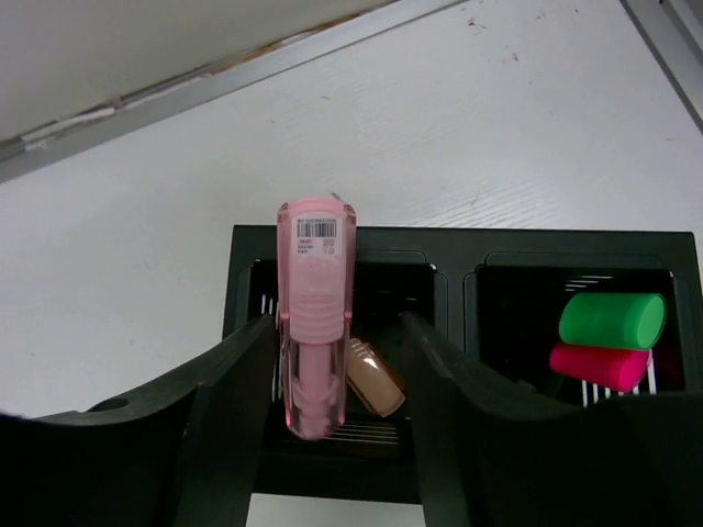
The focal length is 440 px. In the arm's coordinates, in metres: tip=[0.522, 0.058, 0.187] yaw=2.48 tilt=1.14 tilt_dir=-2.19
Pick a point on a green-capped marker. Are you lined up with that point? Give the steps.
Green-capped marker: at (628, 321)
Going straight down, the gripper lands at: (369, 353)
Offset right in the image ≈ 0.108 m
Offset up in the image ≈ 0.001 m
Image right, in the arm's axes = (cos(yaw), sin(yaw)) = (cos(2.48), sin(2.48)) = (-0.789, 0.614)
Image up, in the arm's axes = (-sin(yaw), cos(yaw)) = (-0.614, -0.789)
Move = offset right * image right + offset up * image up = 0.108 * (-0.789, 0.614) + 0.001 * (-0.614, -0.789) = (-0.086, 0.066) m
Target = tip + move = (0.522, 0.058) + (-0.086, 0.066) = (0.436, 0.124) m
Length of the move = sqrt((-0.086)^2 + 0.066^2) = 0.108 m
Lined up (within 0.02 m)? 0.108 >= 0.02, so no
